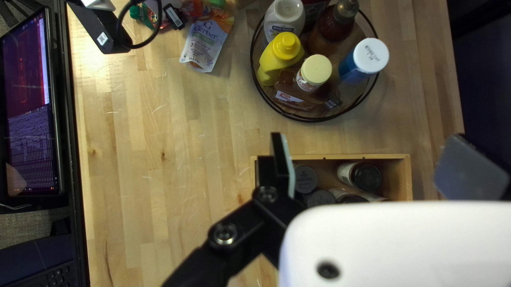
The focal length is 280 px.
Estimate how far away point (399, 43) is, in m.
0.563
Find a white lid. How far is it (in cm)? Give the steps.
Pixel: (371, 50)
Opposite edges: (371, 37), (371, 73)
Span in pixels = 73 − 37 = 36 px
Physical span ≈ 4.2 cm
Depth = focal length × physical span / span in pixels = 280 × 4.2 / 36 = 32.7 cm
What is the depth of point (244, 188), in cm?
54.7
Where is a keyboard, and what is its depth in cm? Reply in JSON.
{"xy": [59, 273], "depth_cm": 70.8}
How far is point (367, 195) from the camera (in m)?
0.469
